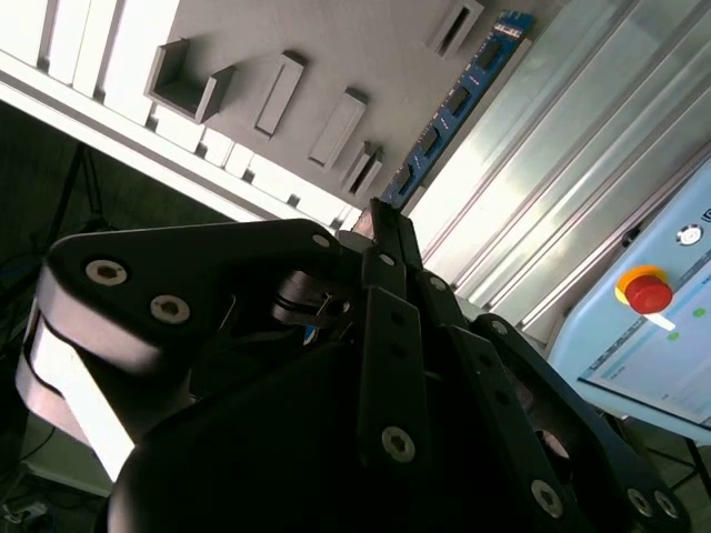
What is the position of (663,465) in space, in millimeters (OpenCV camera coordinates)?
(1178, 769, 1654)

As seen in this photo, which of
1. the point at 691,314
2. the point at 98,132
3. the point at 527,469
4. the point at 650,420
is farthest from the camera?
the point at 650,420

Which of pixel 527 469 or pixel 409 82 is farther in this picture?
pixel 409 82

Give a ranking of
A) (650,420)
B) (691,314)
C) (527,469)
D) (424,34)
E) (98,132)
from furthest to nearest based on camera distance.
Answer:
(650,420) → (691,314) → (98,132) → (424,34) → (527,469)

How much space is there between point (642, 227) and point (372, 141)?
215 mm

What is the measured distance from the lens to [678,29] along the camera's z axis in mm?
277

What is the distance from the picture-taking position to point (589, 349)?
1.228 feet

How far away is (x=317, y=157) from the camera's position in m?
0.317

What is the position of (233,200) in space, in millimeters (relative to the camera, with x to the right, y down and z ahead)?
(-98, -52, 357)

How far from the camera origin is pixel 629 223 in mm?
348

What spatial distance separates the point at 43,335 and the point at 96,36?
0.301m

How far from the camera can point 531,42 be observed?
0.931 feet

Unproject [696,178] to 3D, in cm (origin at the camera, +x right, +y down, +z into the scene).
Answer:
(23.2, -5.8, 29.5)

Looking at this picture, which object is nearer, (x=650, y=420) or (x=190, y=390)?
(x=190, y=390)

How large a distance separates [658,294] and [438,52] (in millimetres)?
234

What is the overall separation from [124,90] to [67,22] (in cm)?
5.1

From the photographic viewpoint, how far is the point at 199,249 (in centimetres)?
8.8

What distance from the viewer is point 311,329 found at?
0.366ft

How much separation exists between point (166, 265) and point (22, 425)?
2.142 m

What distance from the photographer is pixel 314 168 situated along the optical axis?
33.0 cm

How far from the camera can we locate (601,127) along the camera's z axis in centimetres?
31.0

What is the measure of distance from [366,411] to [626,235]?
34.8 centimetres

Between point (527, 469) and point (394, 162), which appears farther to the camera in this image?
point (394, 162)
